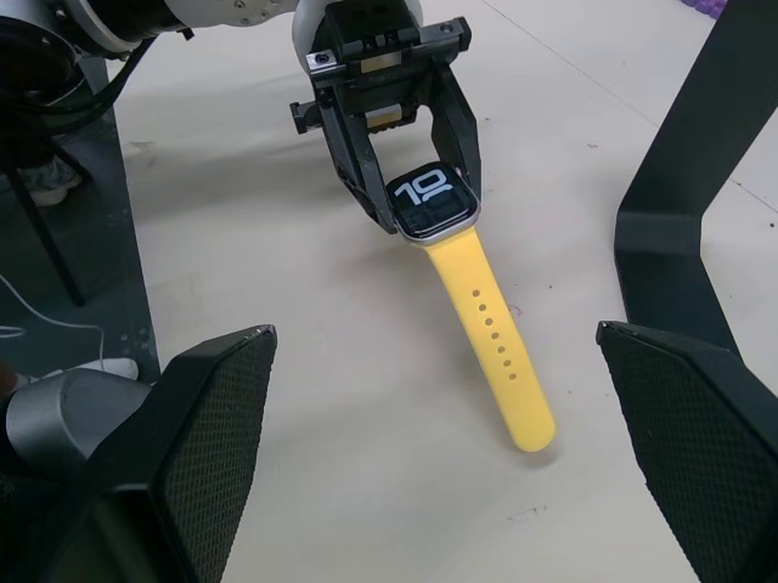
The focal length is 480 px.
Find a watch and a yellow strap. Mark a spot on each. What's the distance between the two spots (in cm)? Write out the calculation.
Watch: at (435, 207), depth ~ 19.9 cm
Yellow strap: at (460, 261), depth ~ 19.7 cm
Gap in the image plane ~ 2.5 cm
Depth gap = 19.9 - 19.7 = 0.2 cm
Total distance = sqrt(gap in the image plane**2 + depth gap**2) = sqrt(2.5**2 + 0.2**2) = 2.5 cm
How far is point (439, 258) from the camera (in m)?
0.197
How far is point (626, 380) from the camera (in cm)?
9.2
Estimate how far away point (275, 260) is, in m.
0.299
